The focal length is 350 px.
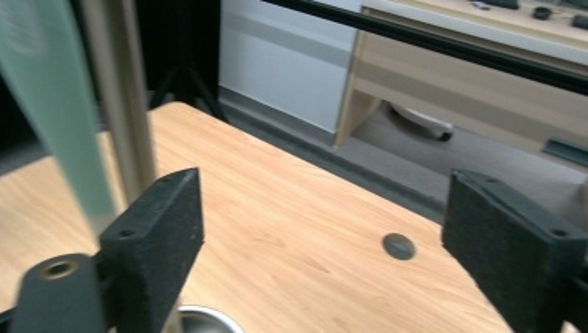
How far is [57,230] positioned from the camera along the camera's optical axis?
1.489 ft

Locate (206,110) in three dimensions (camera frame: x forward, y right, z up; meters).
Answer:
(1.834, -0.464, 0.300)

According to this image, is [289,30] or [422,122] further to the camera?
[422,122]

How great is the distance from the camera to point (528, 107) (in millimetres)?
1228

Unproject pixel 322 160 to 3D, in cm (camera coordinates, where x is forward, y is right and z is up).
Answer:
(165.0, 13.6, 2.7)

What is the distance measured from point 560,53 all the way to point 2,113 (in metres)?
2.04

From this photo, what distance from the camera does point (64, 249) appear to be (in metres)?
0.43

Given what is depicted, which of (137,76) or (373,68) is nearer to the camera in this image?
(137,76)

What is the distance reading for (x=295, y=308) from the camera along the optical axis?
1.341 ft

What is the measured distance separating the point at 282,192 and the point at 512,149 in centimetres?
186.8

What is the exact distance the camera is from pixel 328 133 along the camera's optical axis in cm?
171.0

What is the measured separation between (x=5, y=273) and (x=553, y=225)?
20.64 inches

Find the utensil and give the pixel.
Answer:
(46, 78)

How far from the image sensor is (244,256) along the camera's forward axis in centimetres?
45.9

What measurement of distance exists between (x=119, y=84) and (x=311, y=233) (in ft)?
1.30

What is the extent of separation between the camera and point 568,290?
6.6 cm

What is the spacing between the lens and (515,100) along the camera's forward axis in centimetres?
123.6

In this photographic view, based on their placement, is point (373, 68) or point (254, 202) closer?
point (254, 202)
